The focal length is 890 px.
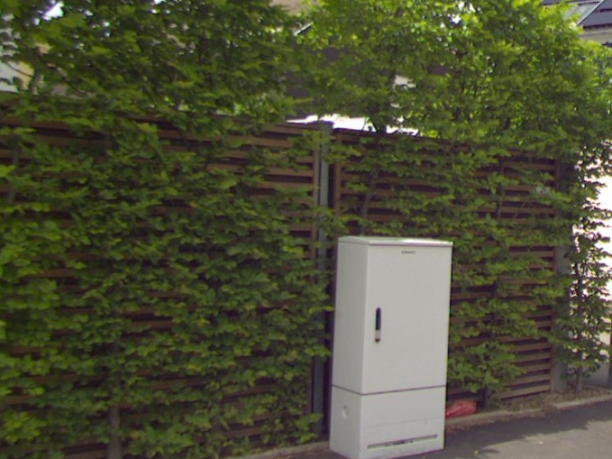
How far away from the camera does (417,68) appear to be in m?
5.32

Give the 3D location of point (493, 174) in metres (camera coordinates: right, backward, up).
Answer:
(1.23, -5.77, 0.35)

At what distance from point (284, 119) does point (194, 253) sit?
1003 millimetres

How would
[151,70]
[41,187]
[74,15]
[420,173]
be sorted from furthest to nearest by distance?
[420,173] → [151,70] → [41,187] → [74,15]

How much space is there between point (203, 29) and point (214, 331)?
1516mm

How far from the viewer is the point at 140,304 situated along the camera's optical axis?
4.69 m

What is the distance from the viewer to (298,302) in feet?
17.2

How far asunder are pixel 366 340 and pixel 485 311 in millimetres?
1216

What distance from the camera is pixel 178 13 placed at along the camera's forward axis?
4590 mm

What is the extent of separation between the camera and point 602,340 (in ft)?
21.5

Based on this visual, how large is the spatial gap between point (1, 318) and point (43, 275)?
439 mm

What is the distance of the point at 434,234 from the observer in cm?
588

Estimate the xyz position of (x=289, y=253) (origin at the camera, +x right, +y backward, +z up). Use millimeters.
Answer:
(-70, -5042, -130)

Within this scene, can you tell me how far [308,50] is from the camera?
18.0 feet

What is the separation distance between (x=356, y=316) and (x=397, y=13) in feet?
5.98

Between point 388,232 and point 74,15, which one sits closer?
point 74,15

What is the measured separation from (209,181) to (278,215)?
448mm

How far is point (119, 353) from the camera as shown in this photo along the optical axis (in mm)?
4740

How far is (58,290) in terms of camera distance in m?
4.72

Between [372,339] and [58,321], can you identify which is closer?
[58,321]

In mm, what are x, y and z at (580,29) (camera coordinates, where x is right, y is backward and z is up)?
(1924, -6061, 1360)

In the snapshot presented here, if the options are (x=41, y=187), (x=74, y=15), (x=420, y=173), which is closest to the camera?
(x=74, y=15)

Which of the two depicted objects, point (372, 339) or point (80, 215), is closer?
point (80, 215)
